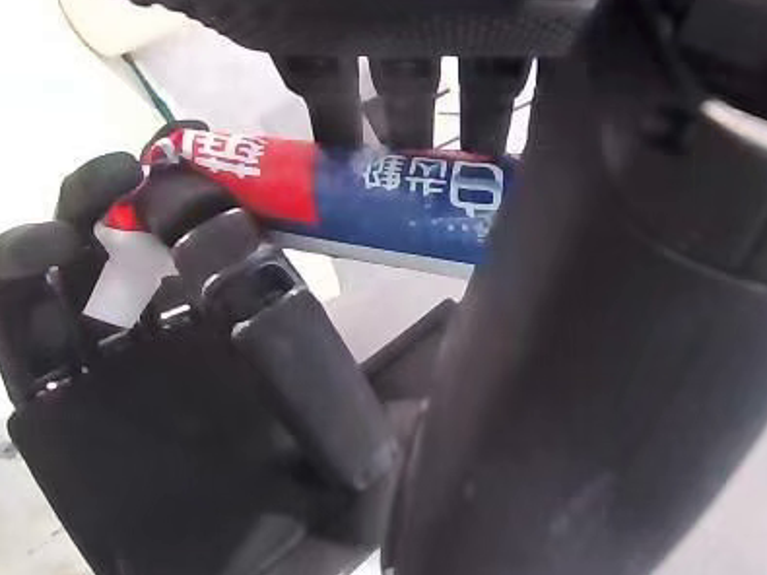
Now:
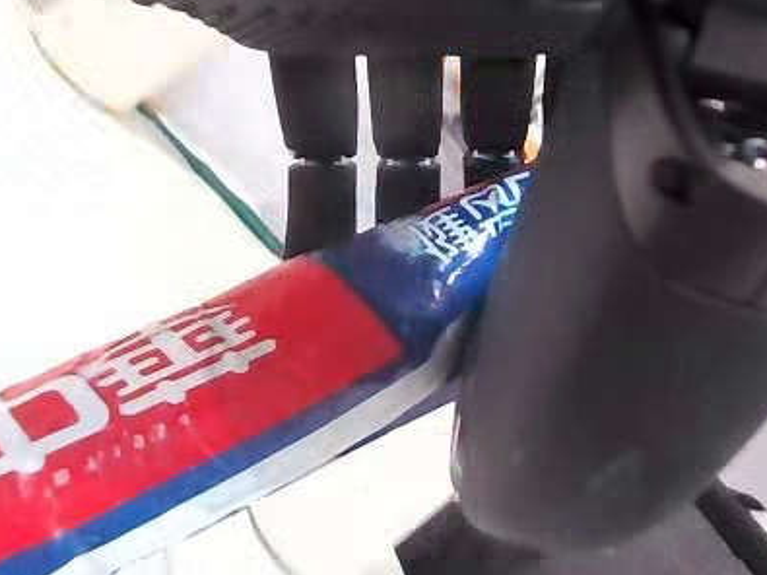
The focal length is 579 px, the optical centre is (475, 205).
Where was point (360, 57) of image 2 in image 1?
on the gripper
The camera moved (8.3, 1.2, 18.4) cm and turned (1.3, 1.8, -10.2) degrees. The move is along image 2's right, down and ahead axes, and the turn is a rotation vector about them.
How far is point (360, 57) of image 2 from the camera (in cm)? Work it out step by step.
In image 1: it moves with the camera, so can't triangulate
Depth by eye ≈ 6.2 cm
